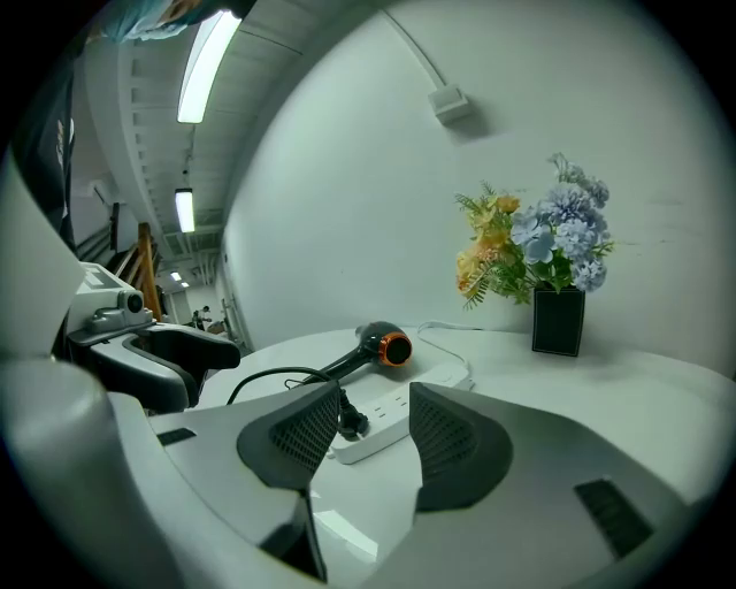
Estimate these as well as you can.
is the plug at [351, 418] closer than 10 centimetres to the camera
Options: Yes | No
No
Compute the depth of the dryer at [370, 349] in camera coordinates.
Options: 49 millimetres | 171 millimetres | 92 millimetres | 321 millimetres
321 millimetres
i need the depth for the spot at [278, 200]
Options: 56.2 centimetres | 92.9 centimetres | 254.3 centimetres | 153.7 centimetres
92.9 centimetres
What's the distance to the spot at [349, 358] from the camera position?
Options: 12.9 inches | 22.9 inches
12.9 inches
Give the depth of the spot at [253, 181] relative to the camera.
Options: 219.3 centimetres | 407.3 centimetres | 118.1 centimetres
118.1 centimetres
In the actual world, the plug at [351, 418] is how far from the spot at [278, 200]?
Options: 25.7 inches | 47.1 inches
47.1 inches
